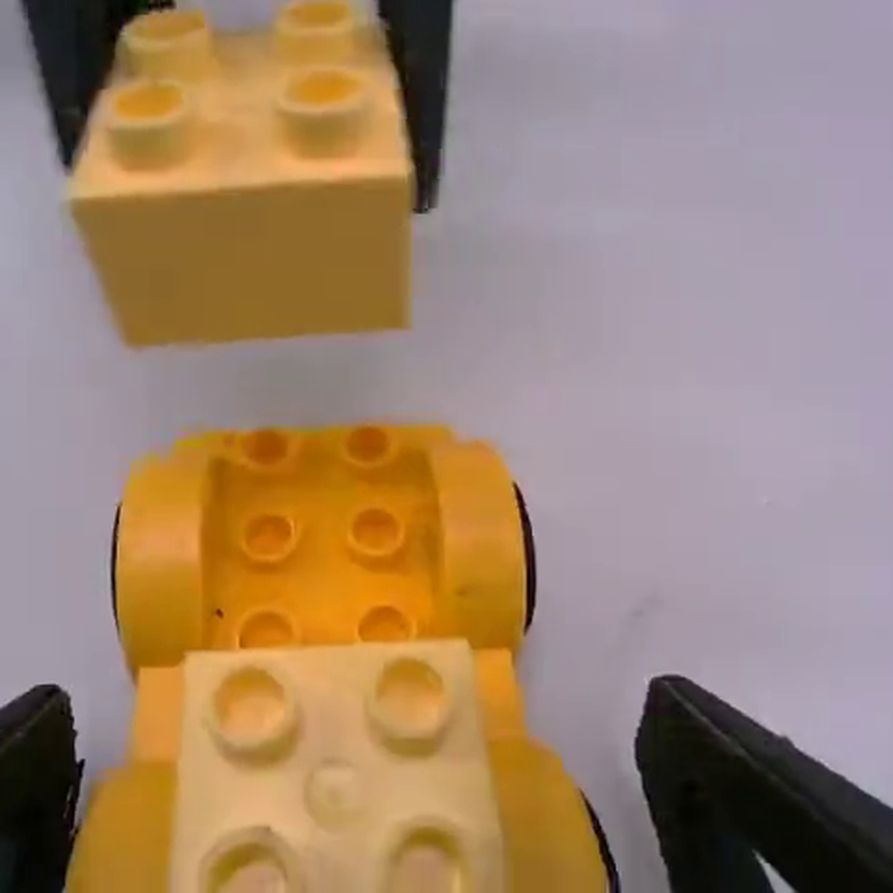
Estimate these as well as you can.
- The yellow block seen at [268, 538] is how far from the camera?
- Roughly 111 millimeters.
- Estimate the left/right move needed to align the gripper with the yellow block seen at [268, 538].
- My estimate is 14 millimeters left.
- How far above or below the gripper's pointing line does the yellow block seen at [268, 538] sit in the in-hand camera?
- Go 13 millimeters up.
